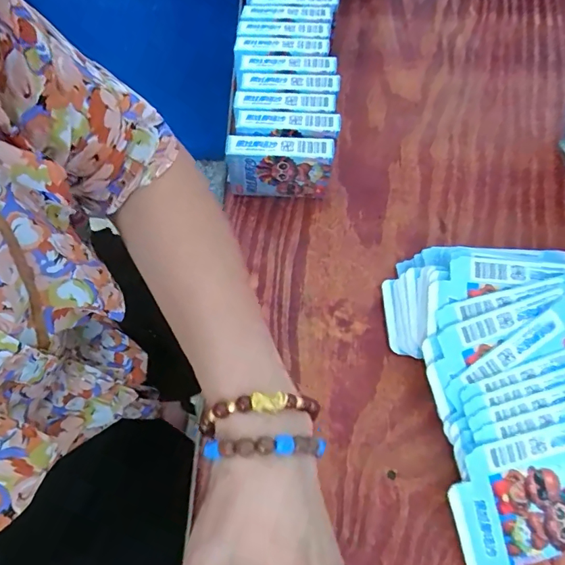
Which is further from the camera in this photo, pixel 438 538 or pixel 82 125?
pixel 438 538

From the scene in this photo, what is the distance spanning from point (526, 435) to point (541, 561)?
0.084m

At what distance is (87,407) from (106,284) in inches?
5.11

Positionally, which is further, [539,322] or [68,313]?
[539,322]

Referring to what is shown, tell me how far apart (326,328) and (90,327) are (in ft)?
0.662

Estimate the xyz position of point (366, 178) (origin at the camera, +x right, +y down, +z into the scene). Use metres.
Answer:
(0.082, -0.106, 0.443)

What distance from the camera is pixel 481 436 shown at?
0.321 m

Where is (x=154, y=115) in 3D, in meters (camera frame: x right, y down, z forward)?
(-0.082, -0.107, 0.267)

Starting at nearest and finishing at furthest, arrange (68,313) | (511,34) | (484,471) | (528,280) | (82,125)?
(82,125), (68,313), (484,471), (528,280), (511,34)

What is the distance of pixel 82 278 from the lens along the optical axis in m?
0.256

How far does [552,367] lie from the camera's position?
0.337 metres

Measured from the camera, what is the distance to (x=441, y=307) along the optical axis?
34.2 centimetres

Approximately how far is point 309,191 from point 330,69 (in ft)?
0.381

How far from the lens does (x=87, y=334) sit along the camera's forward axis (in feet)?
1.189

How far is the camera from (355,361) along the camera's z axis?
0.373 metres

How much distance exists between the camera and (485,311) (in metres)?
0.340

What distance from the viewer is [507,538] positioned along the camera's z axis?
0.320 meters

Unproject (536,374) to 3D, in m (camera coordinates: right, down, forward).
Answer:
(0.178, 0.064, 0.334)

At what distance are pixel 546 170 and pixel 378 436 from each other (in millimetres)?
314

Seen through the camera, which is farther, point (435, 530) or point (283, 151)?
point (283, 151)

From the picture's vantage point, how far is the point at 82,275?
25.7 centimetres

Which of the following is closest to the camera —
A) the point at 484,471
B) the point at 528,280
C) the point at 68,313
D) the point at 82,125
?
the point at 82,125

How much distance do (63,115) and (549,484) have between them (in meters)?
0.382
